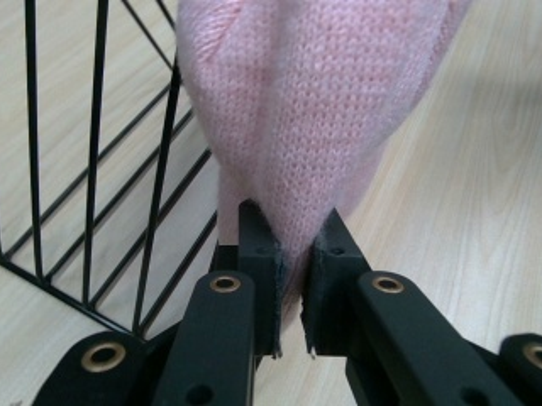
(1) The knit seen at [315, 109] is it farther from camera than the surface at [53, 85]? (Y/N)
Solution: N
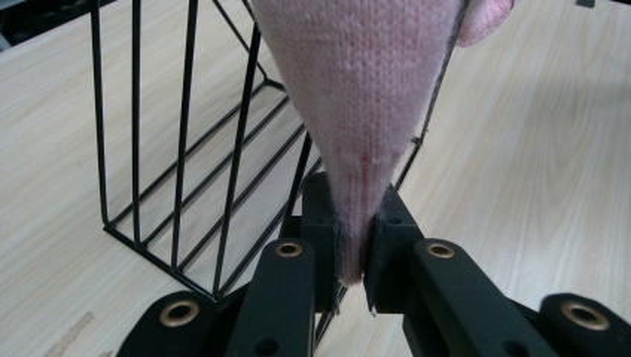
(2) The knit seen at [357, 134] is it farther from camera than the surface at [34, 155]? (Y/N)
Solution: N
